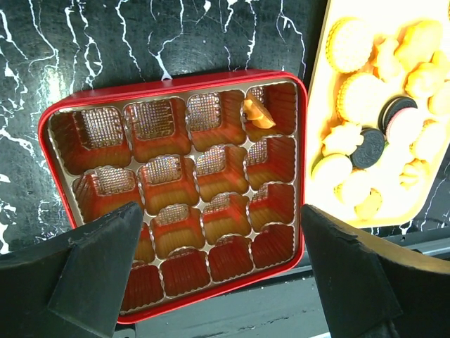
- the black cookie at <368, 153> sideways distance from gripper: 159 mm to the right.
- the yellow tray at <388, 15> L/R of the jaws: Right.
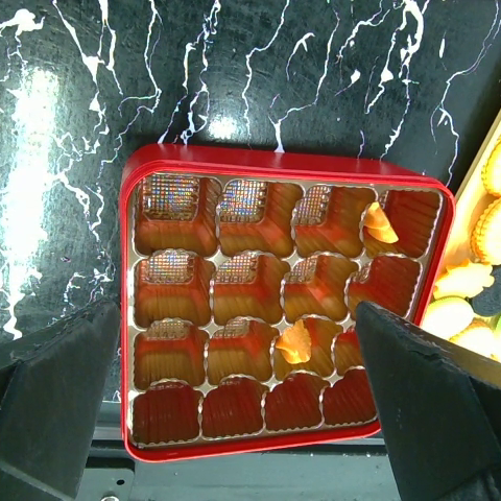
- the black cookie at <497, 296> sideways distance from gripper: 204 mm to the right.
